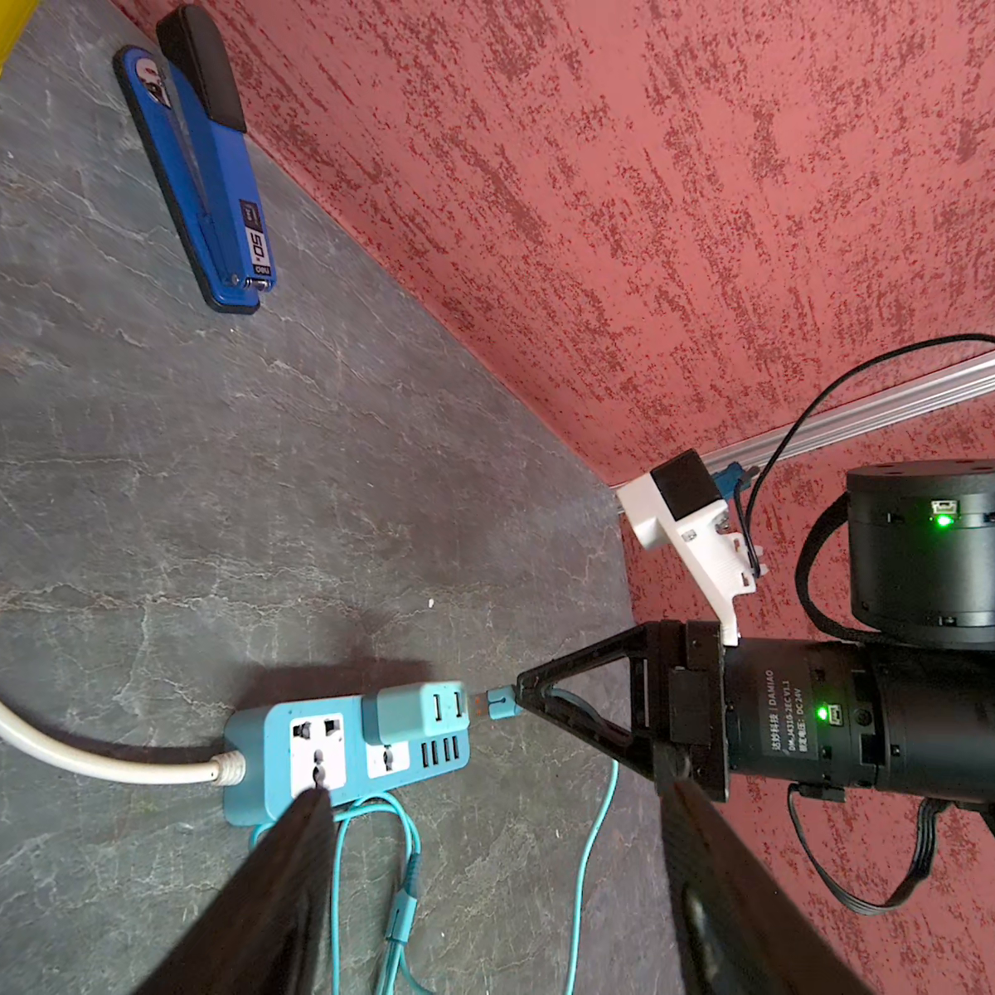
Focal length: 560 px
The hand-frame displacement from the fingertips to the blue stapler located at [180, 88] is 18.1 cm left, 13.8 cm up and 32.2 cm forward.
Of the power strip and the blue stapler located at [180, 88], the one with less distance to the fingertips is the power strip.
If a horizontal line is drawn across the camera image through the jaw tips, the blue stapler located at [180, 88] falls above it.
